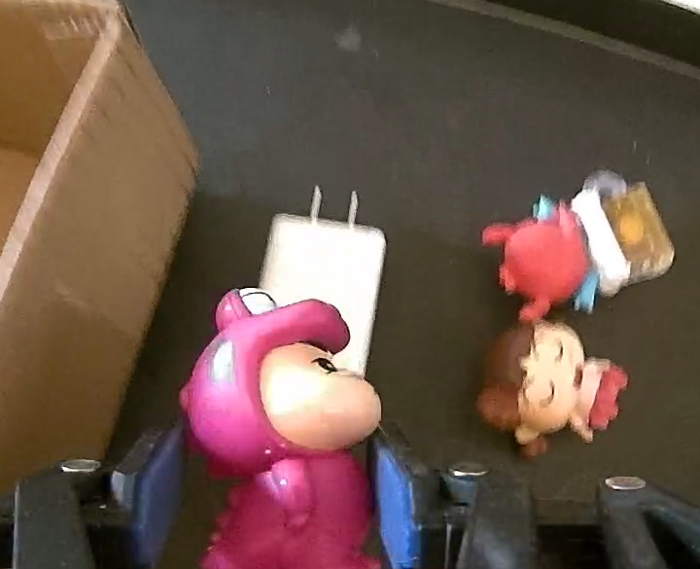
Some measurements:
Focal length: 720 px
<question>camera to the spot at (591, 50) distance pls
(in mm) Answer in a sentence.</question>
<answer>From where the picture was taken, the spot at (591, 50) is about 271 millimeters away.</answer>
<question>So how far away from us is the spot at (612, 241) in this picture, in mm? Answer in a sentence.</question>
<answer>Looking through the camera, the spot at (612, 241) is about 220 millimeters away.</answer>
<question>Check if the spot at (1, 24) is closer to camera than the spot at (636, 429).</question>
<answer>Yep.</answer>
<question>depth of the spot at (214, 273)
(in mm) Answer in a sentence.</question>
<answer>The distance between the camera and the spot at (214, 273) comes out to 243 millimeters.</answer>
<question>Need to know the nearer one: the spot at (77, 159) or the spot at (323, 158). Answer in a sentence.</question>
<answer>Between the spot at (77, 159) and the spot at (323, 158), the one that comes first in depth is the spot at (77, 159).</answer>
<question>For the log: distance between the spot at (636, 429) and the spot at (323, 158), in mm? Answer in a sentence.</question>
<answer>The distance from the spot at (636, 429) to the spot at (323, 158) is 144 millimeters.</answer>
